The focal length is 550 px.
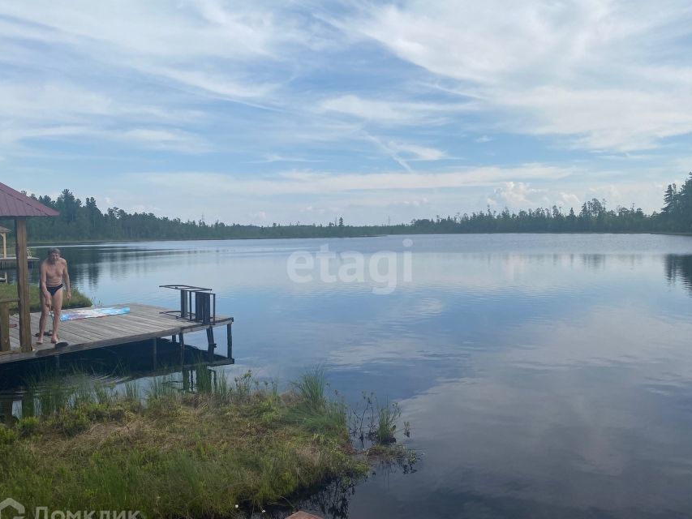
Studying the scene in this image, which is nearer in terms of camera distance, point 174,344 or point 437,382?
point 437,382

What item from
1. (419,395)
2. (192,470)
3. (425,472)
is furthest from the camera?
(419,395)

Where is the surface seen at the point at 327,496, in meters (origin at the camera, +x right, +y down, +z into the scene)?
(-0.25, 3.13, 7.20)

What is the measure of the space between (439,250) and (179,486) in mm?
61636

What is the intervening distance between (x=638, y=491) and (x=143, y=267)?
43954 millimetres

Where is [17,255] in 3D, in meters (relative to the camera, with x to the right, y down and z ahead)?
(-6.26, -0.07, 10.46)

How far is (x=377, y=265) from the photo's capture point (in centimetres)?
4573

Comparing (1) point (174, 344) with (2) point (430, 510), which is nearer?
(2) point (430, 510)

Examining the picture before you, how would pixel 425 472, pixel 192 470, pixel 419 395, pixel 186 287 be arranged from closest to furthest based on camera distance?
pixel 192 470
pixel 425 472
pixel 419 395
pixel 186 287

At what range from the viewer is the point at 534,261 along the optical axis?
1796 inches

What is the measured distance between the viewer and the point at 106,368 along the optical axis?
13.9 metres

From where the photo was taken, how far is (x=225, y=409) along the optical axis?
9564 mm

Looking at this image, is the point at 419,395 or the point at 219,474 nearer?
the point at 219,474

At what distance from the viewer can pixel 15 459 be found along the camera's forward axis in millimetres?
7078

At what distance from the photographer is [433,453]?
8707mm

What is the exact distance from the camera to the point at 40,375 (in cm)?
1249

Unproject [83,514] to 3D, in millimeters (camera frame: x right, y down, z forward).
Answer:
(-2691, 2622, 5635)

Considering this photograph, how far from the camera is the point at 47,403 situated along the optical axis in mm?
10092

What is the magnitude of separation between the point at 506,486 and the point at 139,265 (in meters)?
44.8

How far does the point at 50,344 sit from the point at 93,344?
2.99ft

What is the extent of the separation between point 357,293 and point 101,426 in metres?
21.0

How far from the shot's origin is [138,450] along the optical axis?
7484 millimetres

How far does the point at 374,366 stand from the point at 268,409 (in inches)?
203
